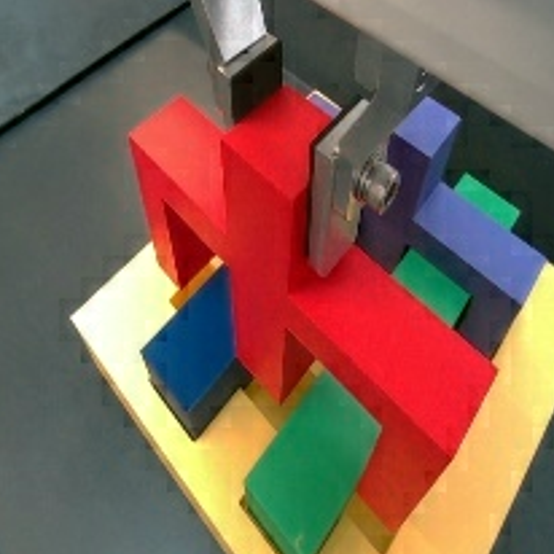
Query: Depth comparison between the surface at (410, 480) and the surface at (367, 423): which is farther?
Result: the surface at (367, 423)
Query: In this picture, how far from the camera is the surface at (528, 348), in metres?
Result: 0.244 m
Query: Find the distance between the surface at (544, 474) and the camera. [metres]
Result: 0.265 m
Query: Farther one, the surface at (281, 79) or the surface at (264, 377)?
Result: the surface at (264, 377)
